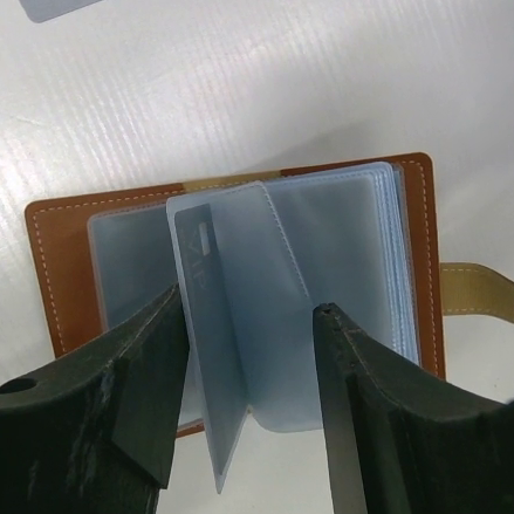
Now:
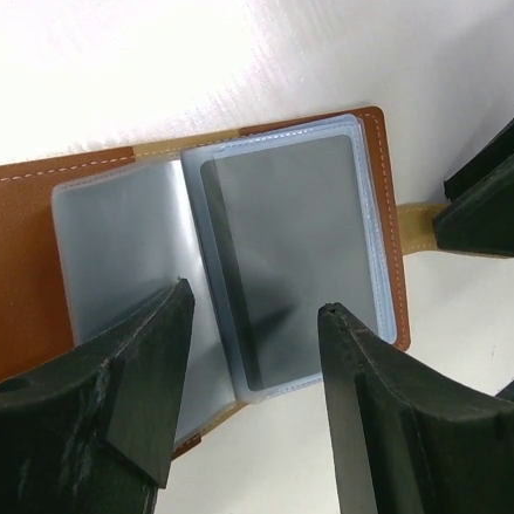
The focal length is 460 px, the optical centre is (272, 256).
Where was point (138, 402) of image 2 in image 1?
on the gripper
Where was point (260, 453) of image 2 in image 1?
[280, 456]
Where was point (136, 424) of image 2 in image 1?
on the gripper
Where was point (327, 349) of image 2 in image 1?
on the gripper
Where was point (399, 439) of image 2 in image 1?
on the gripper
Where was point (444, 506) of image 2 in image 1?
on the gripper
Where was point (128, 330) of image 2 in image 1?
on the gripper
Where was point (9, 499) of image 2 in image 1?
on the gripper
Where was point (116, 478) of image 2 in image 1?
on the gripper
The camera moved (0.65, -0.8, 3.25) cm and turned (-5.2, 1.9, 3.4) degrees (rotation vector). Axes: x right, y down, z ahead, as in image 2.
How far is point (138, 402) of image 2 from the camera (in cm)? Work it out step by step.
In image 1: it moves with the camera, so can't triangulate
Depth ≈ 9.6 cm
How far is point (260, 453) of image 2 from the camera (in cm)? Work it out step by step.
In image 1: (280, 456)
Lens distortion: small
Corrected for the turn = (280, 456) rotated by (5.2, -1.9, -3.4) degrees = (275, 408)
Disparity in y = 408 - 453 = -45 px
Pixels from centre = 408 - 256 = 152 px
Depth = (focal length * move down - pixels from centre * move ahead) / disparity = (460 * (-0.8) - 152 * 3.25) / (-45) = (-368 - 494) / (-45) = -862 / (-45) = 19.2 cm
